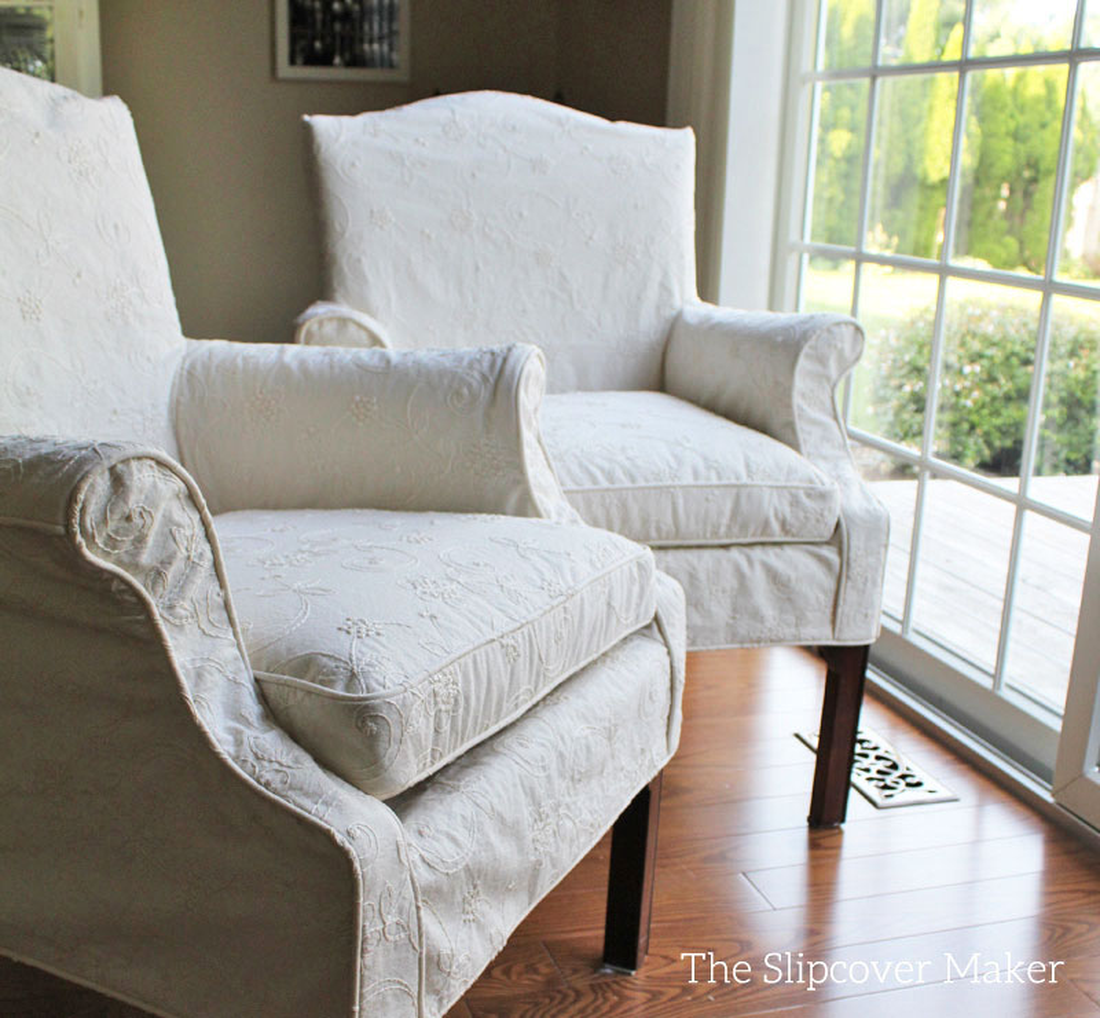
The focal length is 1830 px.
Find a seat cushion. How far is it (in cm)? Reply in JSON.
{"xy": [422, 626], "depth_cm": 193.8}
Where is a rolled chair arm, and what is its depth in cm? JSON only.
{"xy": [366, 428], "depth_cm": 229.5}
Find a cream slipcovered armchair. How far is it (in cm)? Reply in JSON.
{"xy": [623, 362], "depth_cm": 301.4}
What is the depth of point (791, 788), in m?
2.70
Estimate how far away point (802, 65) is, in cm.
337.8
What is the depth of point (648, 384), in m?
3.04
